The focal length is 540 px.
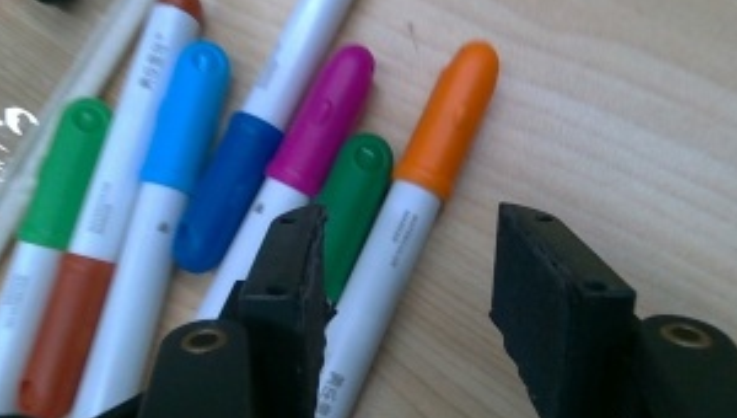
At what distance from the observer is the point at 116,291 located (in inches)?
5.83

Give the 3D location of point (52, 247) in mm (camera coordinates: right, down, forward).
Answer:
(-92, 11, 154)

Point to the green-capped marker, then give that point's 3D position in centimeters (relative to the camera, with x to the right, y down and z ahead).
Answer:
[357, 202], at (-0.3, -0.2, 14.6)

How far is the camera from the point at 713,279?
145 mm

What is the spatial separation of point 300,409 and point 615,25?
148 millimetres

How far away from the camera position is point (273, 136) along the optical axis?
0.154 m

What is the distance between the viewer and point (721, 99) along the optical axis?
15.4 centimetres

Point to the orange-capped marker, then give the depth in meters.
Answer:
[404,234], 0.143 meters

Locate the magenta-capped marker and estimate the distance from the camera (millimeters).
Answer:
(320,141), 151 millimeters

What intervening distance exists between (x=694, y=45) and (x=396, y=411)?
138 millimetres

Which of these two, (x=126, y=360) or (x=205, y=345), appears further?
(x=126, y=360)

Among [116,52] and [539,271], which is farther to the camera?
[116,52]

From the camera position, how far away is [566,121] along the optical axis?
15.8 cm

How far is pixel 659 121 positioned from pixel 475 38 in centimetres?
6.0

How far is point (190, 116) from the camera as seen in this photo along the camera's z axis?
0.514ft

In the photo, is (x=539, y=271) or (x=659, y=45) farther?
(x=659, y=45)

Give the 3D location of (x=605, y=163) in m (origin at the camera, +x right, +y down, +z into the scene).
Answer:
(0.068, -0.013, 0.154)

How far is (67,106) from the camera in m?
0.161

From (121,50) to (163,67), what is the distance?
24mm

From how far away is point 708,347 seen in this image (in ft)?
0.219
